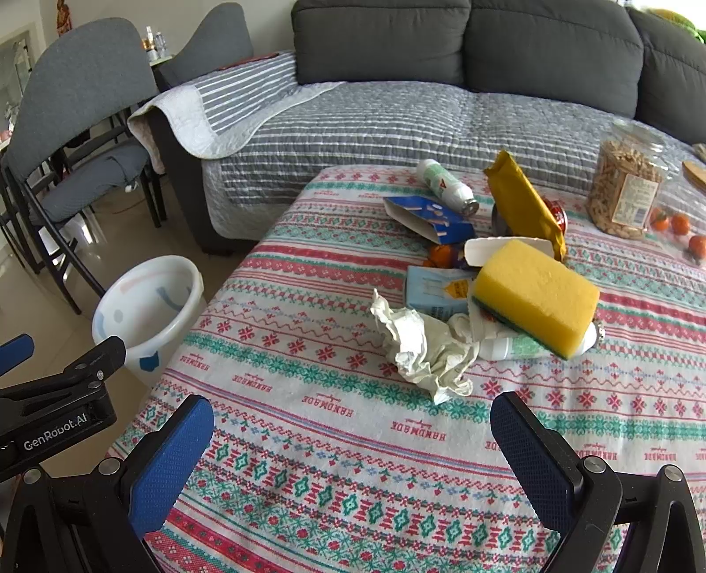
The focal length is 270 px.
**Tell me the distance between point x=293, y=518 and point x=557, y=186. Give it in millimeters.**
Approximately 629 mm.

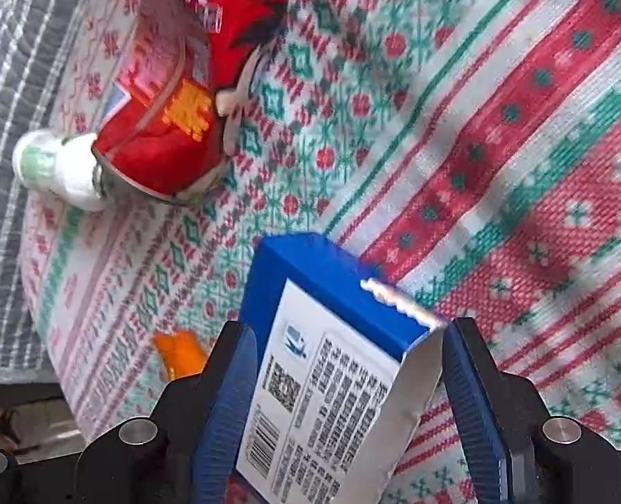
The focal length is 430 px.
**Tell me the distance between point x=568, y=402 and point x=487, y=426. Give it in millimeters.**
Approximately 54 mm.

